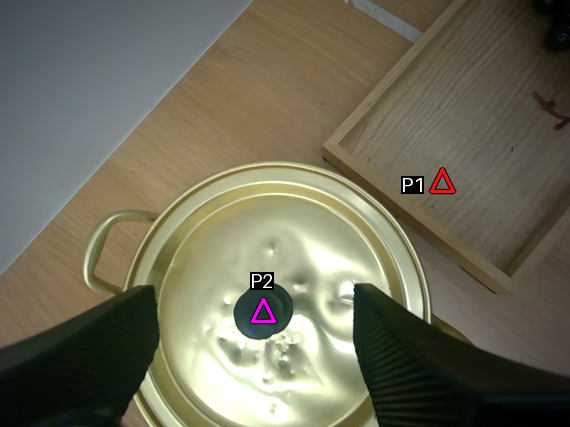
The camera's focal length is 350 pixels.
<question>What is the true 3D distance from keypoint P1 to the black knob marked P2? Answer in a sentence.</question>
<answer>It comes to 7 in.</answer>
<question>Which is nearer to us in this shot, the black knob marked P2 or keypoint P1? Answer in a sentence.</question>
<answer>The black knob marked P2 sits closer.</answer>
